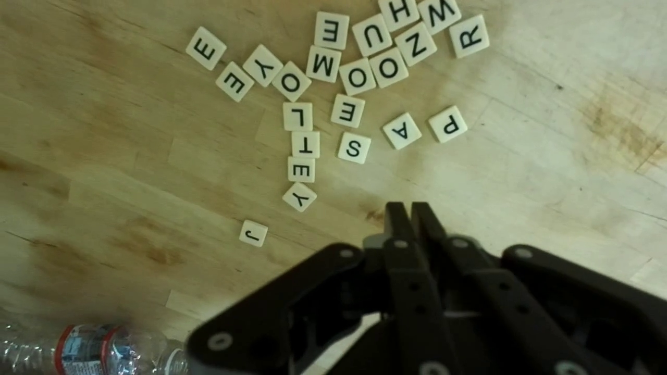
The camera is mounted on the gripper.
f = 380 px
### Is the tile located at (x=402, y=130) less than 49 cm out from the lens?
yes

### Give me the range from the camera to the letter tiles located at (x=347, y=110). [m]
about 0.242 m

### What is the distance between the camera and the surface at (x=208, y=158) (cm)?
about 27.1 cm

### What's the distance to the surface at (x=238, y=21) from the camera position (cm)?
about 22.7 cm

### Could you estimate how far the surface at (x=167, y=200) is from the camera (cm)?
about 29.1 cm

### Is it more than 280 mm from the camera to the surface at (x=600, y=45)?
no

